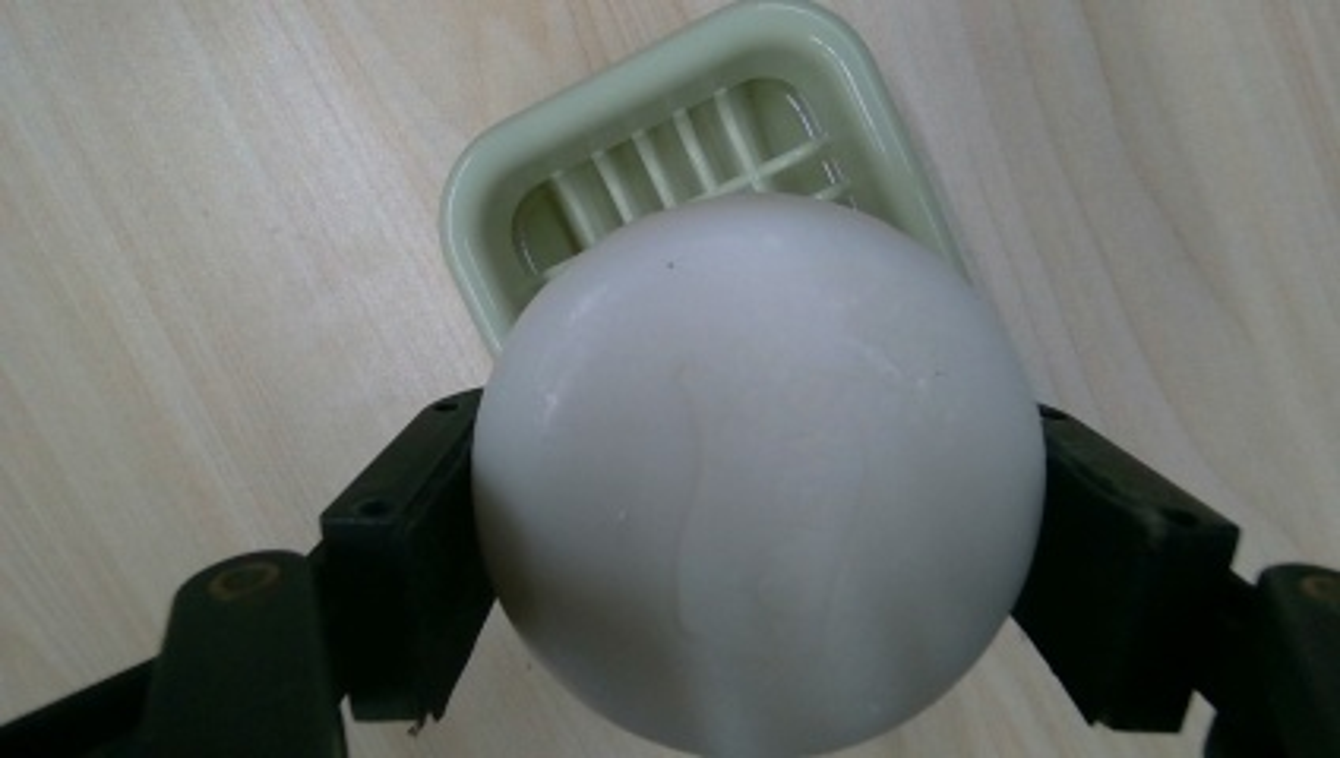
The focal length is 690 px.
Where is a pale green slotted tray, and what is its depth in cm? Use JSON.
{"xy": [747, 108], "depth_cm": 13.5}
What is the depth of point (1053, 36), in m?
0.146
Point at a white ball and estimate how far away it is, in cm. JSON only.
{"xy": [760, 434], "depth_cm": 6.6}
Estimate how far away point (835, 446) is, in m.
0.066
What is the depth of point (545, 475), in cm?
6.9
